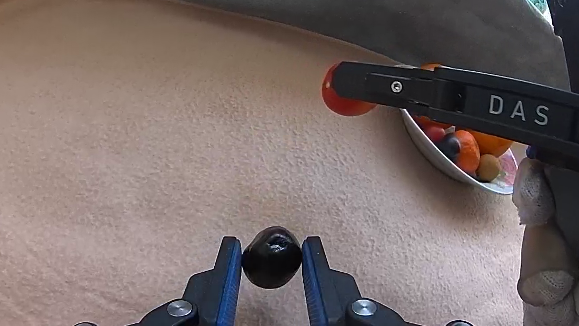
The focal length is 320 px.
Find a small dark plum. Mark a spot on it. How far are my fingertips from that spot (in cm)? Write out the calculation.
Where the fingertips would meet: at (271, 247), depth ≈ 13.1 cm
Small dark plum: at (271, 264), depth ≈ 11.1 cm
Forward = object depth - fingertip depth = 11.1 - 13.1 = -2.0 cm
Right of the fingertips ≈ 0.0 cm
Down from the fingertips ≈ 0.1 cm
Distance = √(forward² + right² + down²) = √((-2.0)² + 0.0² + 0.1²) = 2.0 cm
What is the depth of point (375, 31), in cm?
31.7
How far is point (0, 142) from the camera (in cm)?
13.5
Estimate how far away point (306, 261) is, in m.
0.103
